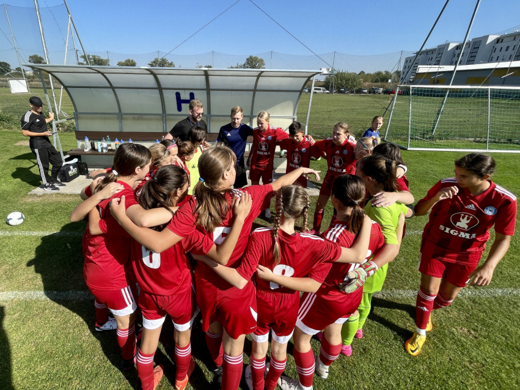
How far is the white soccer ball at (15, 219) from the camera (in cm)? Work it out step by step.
Endpoints: (6, 218), (24, 218)
Actual size ≈ 31.9 cm
Size in the image = 24 - 6 = 18 px
Focal length ≈ 260 px
Depth = focal length × actual size / size in the image = 260 × 31.9 / 18 = 460.8 cm
